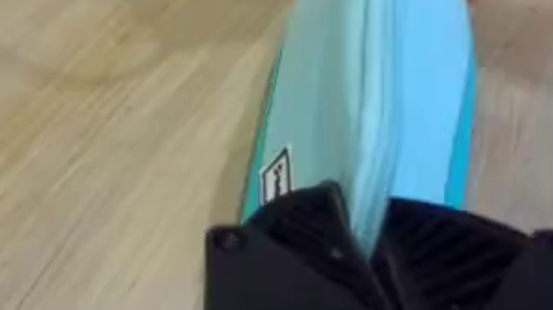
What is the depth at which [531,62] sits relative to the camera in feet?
1.24

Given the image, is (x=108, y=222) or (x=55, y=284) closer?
(x=55, y=284)

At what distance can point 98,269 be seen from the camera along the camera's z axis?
0.826 ft

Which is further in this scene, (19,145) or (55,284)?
(19,145)

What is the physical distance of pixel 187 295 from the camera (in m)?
0.25

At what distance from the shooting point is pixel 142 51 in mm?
330

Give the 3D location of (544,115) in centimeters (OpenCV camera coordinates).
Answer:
(13.0, -2.0, 35.3)

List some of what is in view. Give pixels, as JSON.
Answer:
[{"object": "bag", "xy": [382, 77]}]

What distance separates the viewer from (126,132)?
0.969 feet

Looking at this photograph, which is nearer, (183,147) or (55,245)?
(55,245)

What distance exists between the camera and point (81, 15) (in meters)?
0.34

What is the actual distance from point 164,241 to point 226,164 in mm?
48

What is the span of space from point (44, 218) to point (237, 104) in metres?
0.10

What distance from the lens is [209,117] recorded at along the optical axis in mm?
310

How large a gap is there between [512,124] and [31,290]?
0.24m

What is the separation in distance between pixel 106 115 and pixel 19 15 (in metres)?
0.08

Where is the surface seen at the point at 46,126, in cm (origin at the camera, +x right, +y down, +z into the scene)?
(-10.0, -1.2, 28.9)

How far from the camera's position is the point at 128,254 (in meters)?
0.26
